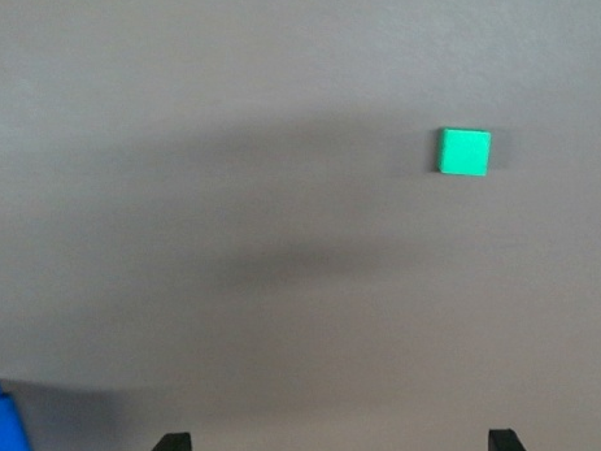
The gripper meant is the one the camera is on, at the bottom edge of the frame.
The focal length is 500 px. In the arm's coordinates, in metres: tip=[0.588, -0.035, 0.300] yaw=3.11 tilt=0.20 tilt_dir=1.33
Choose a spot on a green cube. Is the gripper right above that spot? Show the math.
Green cube: pixel (465, 147)
Spot straight below the gripper: (373, 218)
Gap right in the image ~ 0.076 m
Gap up in the image ~ 0.065 m
Image right, in the arm's axes = (cos(yaw), sin(yaw)) = (cos(3.11), sin(3.11)) = (-1.000, 0.032)
Image up, in the arm's axes = (-sin(yaw), cos(yaw)) = (-0.032, -1.000)
Move = gap right * image right + gap up * image up = 0.076 * (-1.000, 0.032) + 0.065 * (-0.032, -1.000) = (-0.078, -0.063) m
Goal = tip + move = (0.588, -0.035) + (-0.078, -0.063) = (0.510, -0.098) m
Length of the move = sqrt((-0.078)**2 + (-0.063)**2) = 0.100 m
Lined up (within 0.02 m)? 0.100 >= 0.02, so no
